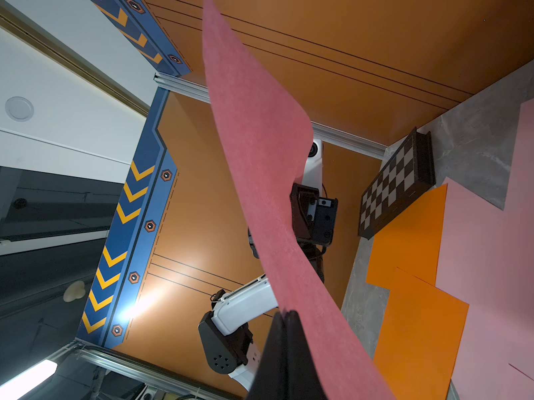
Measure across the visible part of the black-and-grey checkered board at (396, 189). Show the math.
Real span: about 31.0 cm
Endpoints: (361, 235), (430, 147)
Span in the image = sqrt((430 - 361)^2 + (235 - 147)^2) = 112 px
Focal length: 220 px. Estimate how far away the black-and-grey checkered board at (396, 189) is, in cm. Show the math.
Depth = focal length * real span / span in the image = 220 * 31.0 / 112 = 60.9 cm
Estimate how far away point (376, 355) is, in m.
0.506
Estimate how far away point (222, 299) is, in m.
0.453
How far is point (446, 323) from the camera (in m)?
0.347
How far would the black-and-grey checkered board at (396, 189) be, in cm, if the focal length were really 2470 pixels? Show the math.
Depth = focal length * real span / span in the image = 2470 * 31.0 / 112 = 683.7 cm
